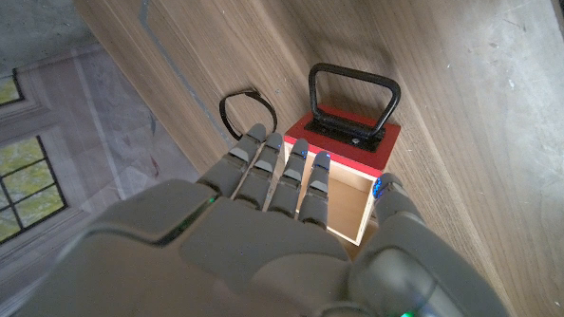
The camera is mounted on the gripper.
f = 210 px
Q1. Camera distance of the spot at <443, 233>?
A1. 28.1 centimetres

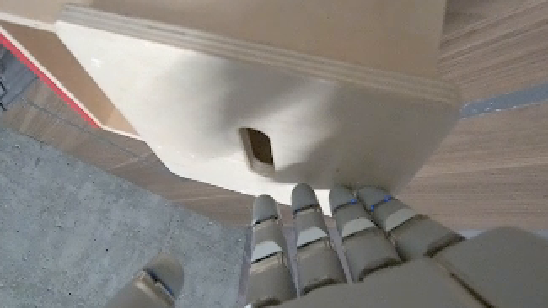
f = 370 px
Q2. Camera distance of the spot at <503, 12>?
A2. 19.9 centimetres

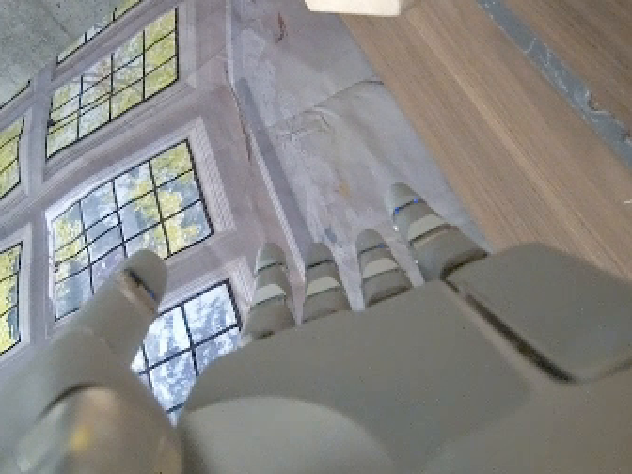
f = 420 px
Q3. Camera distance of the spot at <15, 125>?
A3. 76.7 centimetres

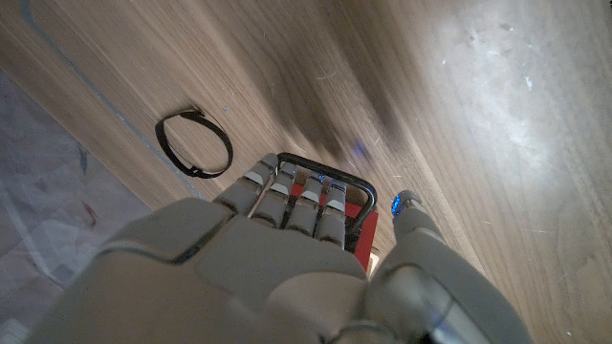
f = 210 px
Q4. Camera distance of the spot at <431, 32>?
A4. 13.7 centimetres

